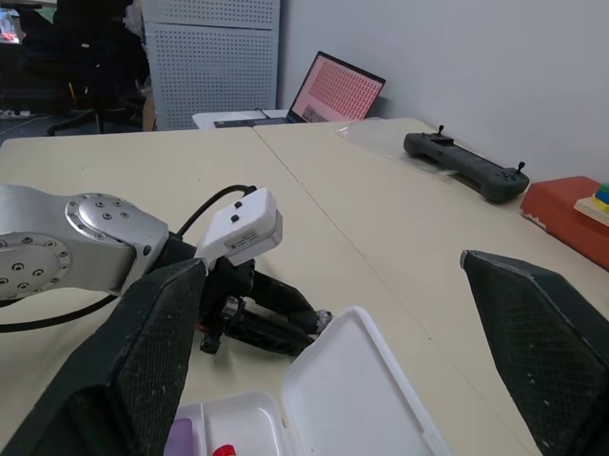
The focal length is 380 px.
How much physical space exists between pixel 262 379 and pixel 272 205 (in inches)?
5.39

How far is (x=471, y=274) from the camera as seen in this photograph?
0.100 metres

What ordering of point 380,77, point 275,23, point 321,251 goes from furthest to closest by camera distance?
point 275,23 → point 380,77 → point 321,251

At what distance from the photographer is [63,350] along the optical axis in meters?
0.281

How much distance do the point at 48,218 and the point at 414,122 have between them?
782 mm

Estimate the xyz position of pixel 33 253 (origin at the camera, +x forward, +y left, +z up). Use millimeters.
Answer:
(207, 149, -14)

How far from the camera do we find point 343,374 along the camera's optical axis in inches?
8.75

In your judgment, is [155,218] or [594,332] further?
[155,218]

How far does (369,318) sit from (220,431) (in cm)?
12.7

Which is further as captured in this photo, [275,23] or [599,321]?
[275,23]

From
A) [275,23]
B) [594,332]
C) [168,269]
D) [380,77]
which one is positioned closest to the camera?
[594,332]

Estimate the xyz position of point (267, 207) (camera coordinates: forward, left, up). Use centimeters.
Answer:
(24.1, 2.0, 1.3)

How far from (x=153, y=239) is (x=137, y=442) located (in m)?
0.207

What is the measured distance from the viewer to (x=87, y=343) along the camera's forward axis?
63 millimetres

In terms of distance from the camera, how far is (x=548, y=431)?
6.8 cm

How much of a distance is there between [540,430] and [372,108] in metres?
1.031

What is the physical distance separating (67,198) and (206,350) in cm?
14.0

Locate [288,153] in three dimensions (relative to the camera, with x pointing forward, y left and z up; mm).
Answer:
(645, 19, 128)

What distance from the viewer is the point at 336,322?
24.0 centimetres

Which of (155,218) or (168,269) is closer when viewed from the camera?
(168,269)

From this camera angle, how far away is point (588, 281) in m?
0.442

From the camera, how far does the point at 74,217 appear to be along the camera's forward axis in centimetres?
23.1

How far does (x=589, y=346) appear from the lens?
0.195ft
